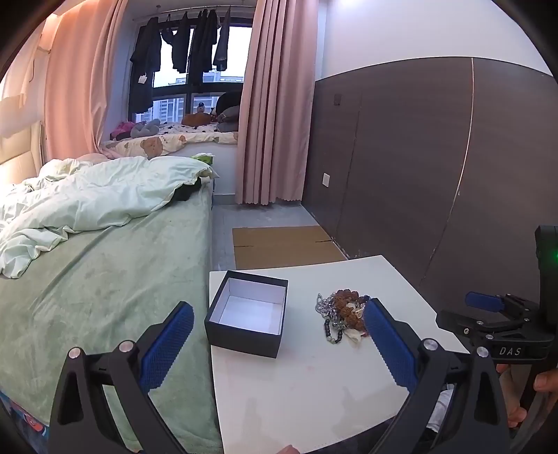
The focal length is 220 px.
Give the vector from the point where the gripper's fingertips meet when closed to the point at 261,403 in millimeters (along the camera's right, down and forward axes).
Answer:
(-22, 178, 87)

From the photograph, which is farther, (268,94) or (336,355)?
(268,94)

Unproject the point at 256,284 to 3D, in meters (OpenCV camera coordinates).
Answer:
(-0.038, 0.078, 0.365)

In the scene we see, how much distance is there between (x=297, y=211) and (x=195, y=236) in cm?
142.8

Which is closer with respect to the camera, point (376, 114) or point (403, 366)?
point (403, 366)

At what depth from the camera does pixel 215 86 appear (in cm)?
204.0

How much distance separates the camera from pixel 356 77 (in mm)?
1004

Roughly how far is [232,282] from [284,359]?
16.1 cm

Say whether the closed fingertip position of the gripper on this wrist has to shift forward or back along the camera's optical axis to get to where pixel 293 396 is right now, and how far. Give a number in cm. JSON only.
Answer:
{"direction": "forward", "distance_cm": 10.1}

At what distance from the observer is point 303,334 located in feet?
1.079

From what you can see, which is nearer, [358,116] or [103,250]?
[103,250]

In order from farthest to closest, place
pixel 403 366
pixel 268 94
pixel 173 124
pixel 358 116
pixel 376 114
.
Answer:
pixel 173 124 → pixel 268 94 → pixel 358 116 → pixel 376 114 → pixel 403 366

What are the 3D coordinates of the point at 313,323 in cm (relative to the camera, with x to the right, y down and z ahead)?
(6.0, 14.8, 35.1)

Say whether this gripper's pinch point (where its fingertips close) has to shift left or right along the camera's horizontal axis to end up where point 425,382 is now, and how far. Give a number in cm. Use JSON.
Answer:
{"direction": "right", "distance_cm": 4.7}

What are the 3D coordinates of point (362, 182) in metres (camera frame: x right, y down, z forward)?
(0.483, -0.329, 1.141)

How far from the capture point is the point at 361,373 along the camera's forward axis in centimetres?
26.2

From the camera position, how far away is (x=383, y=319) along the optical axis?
0.089m

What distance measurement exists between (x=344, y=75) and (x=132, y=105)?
2.004 meters

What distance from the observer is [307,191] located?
1.896 m

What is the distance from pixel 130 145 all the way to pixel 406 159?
2.001 m

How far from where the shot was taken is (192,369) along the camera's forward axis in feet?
0.818

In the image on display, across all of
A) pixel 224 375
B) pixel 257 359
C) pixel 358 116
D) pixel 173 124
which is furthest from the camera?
pixel 173 124

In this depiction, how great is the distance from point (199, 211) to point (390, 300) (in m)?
0.654

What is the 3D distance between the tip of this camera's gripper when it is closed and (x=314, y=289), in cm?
31.4

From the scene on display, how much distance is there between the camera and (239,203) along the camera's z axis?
5.960ft

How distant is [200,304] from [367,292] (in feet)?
1.127

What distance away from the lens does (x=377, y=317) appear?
9.5 cm
